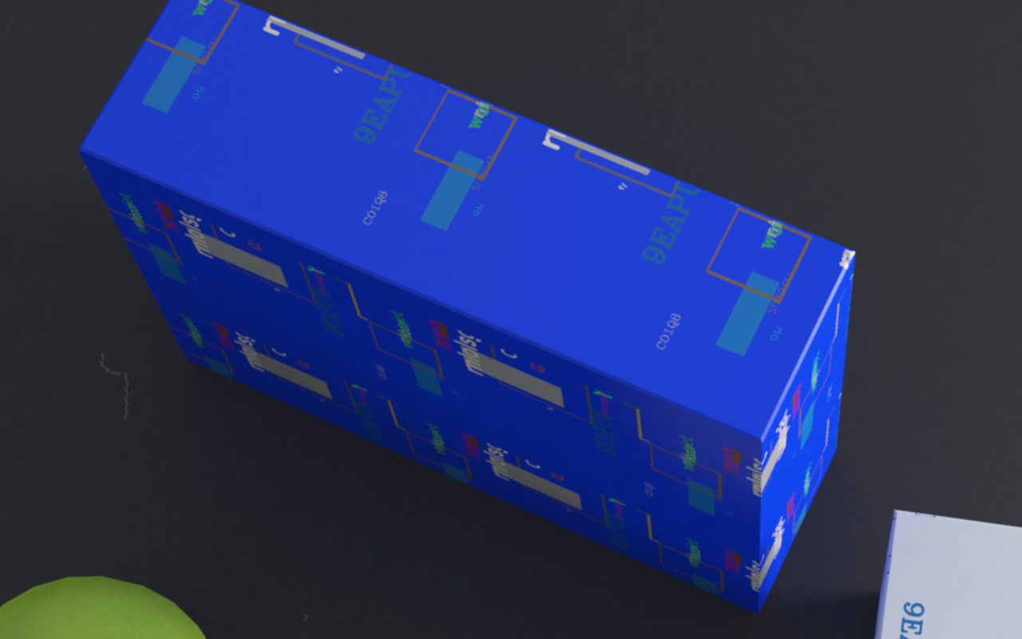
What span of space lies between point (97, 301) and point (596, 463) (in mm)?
206

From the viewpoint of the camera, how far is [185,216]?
71.3 centimetres

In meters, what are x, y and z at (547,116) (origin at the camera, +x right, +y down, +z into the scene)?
(0.012, -0.068, 0.869)

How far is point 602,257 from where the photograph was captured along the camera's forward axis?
2.230ft

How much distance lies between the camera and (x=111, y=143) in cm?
70.5

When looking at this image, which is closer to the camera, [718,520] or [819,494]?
[718,520]

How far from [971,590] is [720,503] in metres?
0.073

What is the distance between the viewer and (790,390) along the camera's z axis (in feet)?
2.189

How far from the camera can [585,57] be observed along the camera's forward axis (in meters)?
0.877

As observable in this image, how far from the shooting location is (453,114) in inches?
27.56

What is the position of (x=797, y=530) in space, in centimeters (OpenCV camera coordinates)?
(8.9, 6.6, 80.3)

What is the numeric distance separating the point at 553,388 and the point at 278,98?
0.109 m

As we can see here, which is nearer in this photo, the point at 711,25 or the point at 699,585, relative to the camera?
the point at 699,585

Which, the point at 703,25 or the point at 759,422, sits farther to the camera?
the point at 703,25

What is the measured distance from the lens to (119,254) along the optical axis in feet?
2.828

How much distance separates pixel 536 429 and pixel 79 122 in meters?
0.236

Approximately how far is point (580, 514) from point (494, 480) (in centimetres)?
3.0

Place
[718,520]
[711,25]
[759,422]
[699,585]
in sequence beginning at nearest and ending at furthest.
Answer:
[759,422]
[718,520]
[699,585]
[711,25]

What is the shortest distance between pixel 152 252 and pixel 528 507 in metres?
0.145

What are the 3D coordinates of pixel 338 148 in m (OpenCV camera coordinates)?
(-0.047, -0.046, 0.699)

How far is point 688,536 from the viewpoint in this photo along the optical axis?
2.485ft

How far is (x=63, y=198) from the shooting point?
2.861 feet

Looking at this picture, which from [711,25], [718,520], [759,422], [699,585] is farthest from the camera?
[711,25]
